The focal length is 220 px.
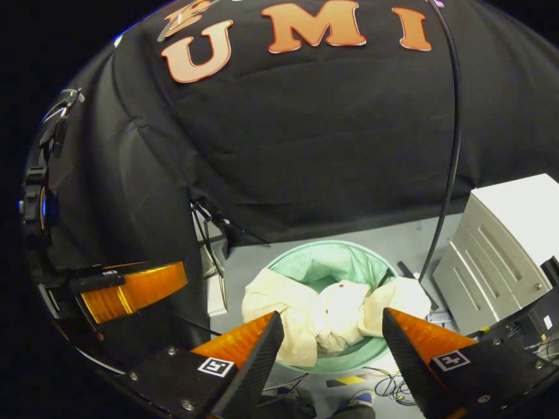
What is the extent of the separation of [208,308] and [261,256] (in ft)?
1.536

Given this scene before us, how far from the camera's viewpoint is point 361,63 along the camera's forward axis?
558 mm

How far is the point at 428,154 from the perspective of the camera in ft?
2.496

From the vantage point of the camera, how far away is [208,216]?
42.52 inches

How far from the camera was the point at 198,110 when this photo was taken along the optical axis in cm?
74.6

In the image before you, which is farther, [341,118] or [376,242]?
[376,242]

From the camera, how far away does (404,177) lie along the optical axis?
2.828 ft

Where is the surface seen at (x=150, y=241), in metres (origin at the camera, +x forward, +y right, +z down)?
(0.828, -0.608, 0.154)

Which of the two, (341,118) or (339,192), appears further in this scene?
(339,192)

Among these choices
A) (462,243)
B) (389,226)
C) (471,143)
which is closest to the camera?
(462,243)

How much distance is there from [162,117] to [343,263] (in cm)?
98.5

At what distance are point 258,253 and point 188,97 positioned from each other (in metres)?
1.013

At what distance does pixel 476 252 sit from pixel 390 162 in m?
0.582

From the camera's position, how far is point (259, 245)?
127.4cm

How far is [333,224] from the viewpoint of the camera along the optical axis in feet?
3.675

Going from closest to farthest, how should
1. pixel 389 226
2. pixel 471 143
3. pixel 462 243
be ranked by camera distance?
pixel 462 243, pixel 471 143, pixel 389 226

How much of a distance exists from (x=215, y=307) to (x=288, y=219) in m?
0.691

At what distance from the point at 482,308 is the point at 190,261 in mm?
1300

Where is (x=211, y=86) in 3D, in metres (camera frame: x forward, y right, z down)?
(0.672, -0.304, -0.550)

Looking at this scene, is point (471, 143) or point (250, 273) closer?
point (471, 143)

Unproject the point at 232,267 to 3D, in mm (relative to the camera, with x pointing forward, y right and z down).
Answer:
(1211, -298, 389)

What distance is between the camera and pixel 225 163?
919 millimetres

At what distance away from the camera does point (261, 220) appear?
113.1 cm
